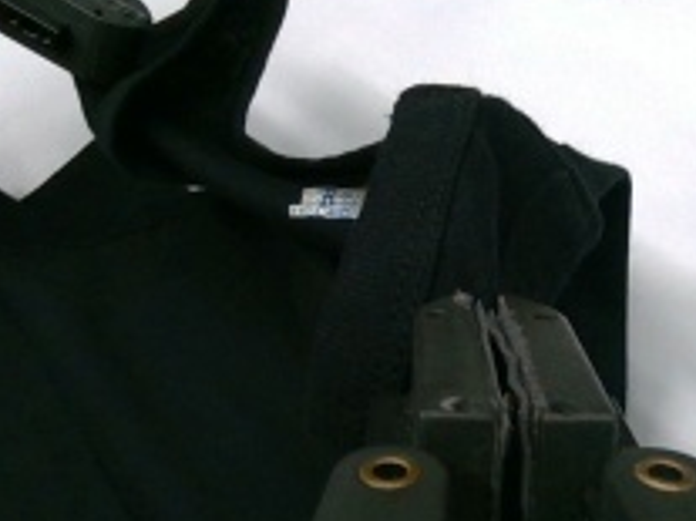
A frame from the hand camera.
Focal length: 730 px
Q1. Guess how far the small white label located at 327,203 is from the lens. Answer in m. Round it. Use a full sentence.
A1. The camera is separated from the small white label located at 327,203 by 0.21m.

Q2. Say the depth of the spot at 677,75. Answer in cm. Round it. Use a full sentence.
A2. The depth of the spot at 677,75 is 30cm.

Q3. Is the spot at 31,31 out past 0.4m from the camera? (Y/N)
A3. N.

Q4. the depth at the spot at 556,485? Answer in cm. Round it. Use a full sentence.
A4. From the viewpoint of this photo, the spot at 556,485 is 7cm away.

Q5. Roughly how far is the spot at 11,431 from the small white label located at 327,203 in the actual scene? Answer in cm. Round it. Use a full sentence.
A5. The distance from the spot at 11,431 to the small white label located at 327,203 is 15cm.

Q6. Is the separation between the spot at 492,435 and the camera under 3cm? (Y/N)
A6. N.

